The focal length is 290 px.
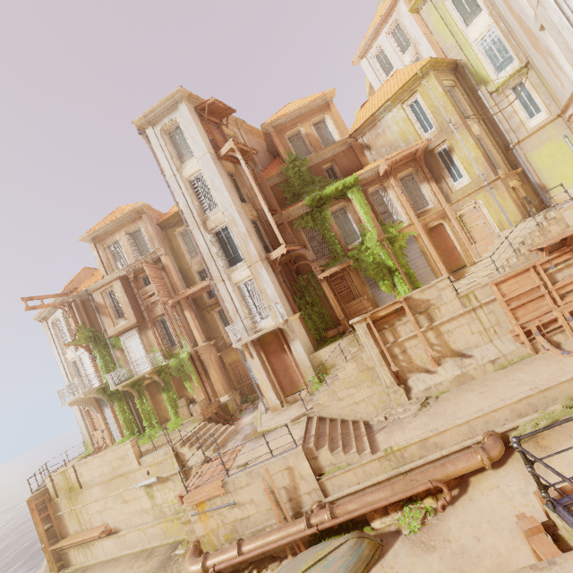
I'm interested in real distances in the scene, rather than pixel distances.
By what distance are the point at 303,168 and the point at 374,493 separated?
20.1m

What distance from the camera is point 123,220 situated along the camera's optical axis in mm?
23344

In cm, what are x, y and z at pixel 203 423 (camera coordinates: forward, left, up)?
(1808, 523, -862)

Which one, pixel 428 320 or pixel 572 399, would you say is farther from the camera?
pixel 428 320

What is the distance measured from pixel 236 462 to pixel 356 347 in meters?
7.86

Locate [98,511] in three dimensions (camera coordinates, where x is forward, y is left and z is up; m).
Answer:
(17.33, 11.34, -13.62)

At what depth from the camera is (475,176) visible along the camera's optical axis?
17.8 meters

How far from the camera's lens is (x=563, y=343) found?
12180 millimetres

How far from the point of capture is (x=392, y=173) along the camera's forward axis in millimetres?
18844

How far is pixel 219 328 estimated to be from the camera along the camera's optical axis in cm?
2375

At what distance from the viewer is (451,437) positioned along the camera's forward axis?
10.3 meters

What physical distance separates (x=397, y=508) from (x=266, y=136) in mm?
24891

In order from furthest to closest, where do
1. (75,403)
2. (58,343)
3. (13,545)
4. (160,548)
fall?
(13,545), (58,343), (75,403), (160,548)

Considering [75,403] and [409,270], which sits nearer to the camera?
[409,270]

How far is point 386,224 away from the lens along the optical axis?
19.2 meters

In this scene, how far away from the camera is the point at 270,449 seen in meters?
11.3

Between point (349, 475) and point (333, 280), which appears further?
point (333, 280)

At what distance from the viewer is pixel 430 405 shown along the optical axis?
490 inches

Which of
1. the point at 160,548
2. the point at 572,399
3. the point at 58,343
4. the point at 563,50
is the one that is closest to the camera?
the point at 572,399

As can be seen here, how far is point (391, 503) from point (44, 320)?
30.5m

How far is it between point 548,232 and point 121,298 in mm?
27002

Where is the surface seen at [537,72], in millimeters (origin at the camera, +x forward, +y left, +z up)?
(16547, -14504, 12384)

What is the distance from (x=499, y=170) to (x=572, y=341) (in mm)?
11650
